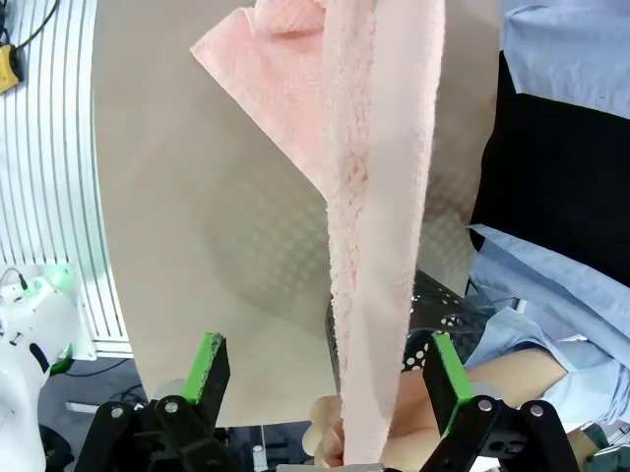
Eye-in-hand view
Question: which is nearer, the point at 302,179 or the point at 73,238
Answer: point at 302,179

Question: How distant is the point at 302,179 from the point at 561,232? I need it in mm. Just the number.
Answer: 364

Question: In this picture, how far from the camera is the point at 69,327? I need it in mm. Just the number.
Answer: 594

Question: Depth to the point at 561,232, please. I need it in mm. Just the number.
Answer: 399

